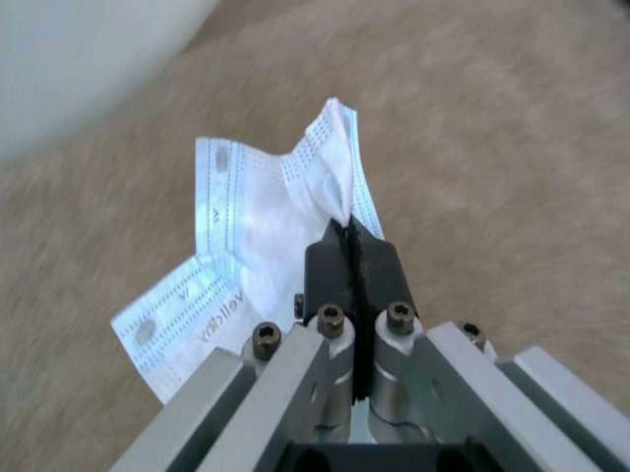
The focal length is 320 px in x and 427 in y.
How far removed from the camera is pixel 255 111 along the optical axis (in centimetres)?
43.7

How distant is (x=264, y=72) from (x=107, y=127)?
218 millimetres

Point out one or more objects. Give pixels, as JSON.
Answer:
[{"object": "tissue", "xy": [263, 230]}]

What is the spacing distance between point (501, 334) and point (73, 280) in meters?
0.47

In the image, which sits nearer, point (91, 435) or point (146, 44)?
point (91, 435)

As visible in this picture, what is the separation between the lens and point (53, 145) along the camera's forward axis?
41.0cm

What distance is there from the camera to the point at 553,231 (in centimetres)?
39.0

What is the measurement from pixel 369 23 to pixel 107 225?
431mm

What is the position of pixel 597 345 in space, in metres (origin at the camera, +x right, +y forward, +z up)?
(0.307, 0.345, -0.090)

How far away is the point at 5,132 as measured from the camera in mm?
412

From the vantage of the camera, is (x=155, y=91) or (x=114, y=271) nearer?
(x=114, y=271)

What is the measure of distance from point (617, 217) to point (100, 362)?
61.5 centimetres

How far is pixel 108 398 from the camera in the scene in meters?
0.31

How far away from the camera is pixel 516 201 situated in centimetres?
40.3

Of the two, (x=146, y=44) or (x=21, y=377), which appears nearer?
(x=21, y=377)

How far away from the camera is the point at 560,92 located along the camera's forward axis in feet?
1.54

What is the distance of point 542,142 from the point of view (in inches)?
17.15

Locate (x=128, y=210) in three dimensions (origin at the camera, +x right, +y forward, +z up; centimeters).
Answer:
(-22.6, 38.2, 2.3)
